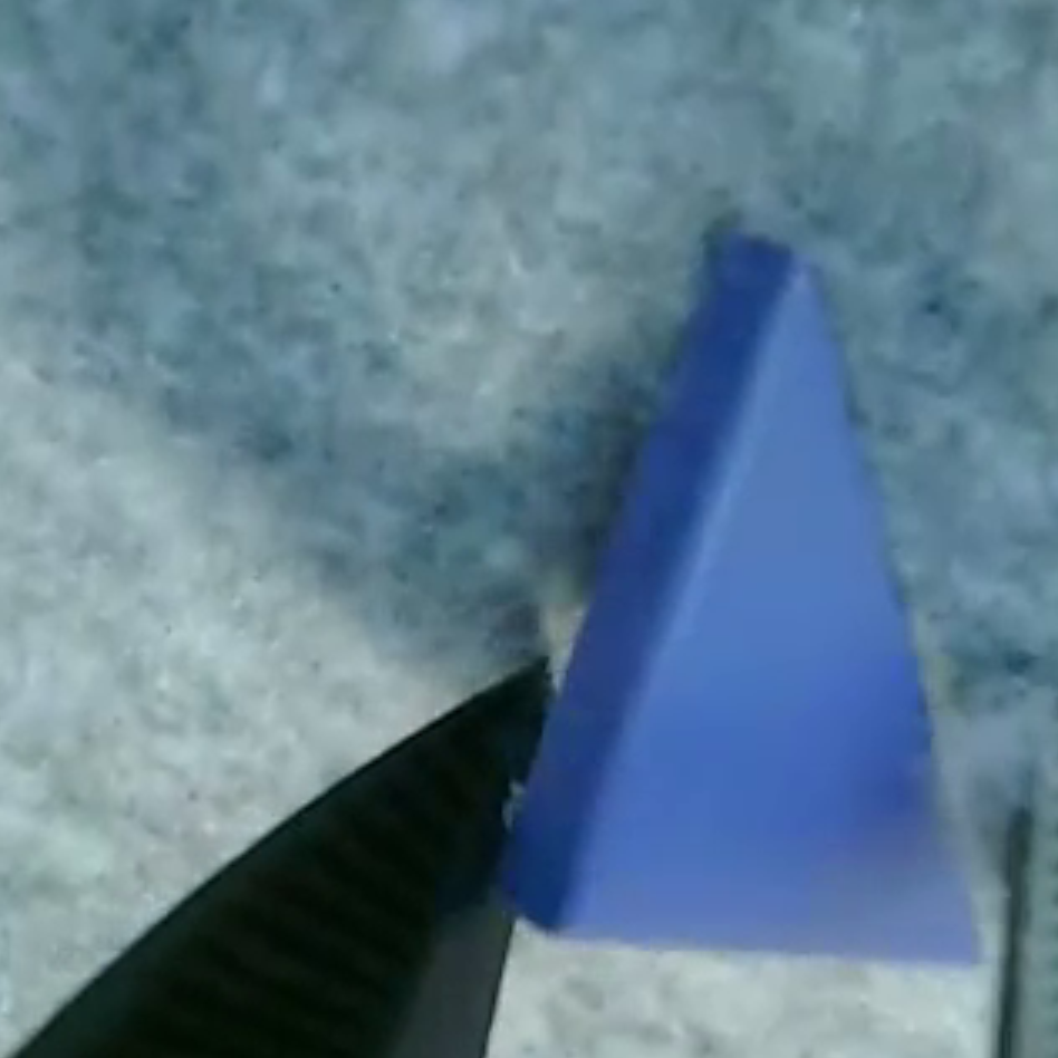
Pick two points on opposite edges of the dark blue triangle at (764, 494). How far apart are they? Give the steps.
True span ≈ 5.7 cm
Edges: (739, 950), (778, 248)
Apparent span = sqrt((778 - 739)^2 + (950 - 248)^2) = 703 px
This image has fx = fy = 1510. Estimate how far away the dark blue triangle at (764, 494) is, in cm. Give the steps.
Distance from the camera = focal length * true span / apparent span = 1510 * 5.7 / 703 = 12.2 cm
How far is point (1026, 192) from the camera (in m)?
0.11
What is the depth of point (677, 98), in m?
0.11
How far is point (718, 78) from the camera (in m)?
0.11
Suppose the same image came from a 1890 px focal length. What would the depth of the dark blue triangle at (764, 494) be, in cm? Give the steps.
Distance from the camera = focal length * true span / apparent span = 1890 * 5.7 / 703 = 15.3 cm
